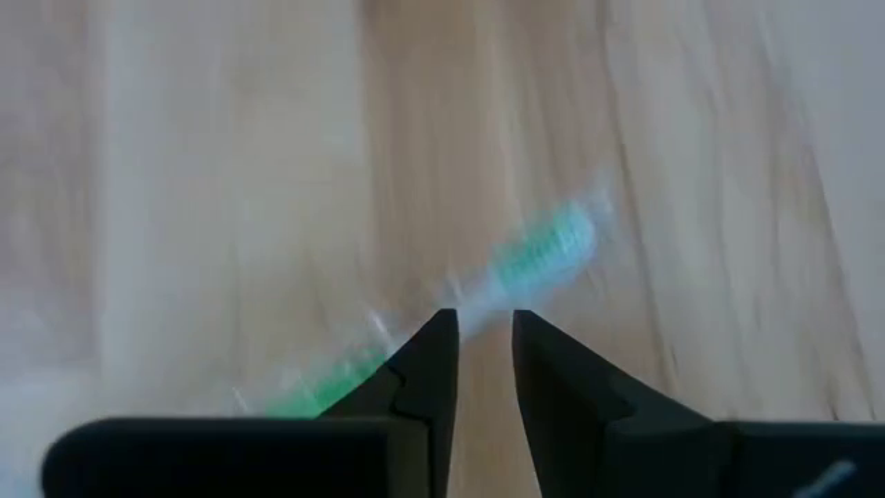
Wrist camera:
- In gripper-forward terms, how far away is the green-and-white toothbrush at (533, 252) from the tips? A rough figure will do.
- The green-and-white toothbrush at (533, 252): 3 cm.
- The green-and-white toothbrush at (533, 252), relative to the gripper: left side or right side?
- Confirmed: right.
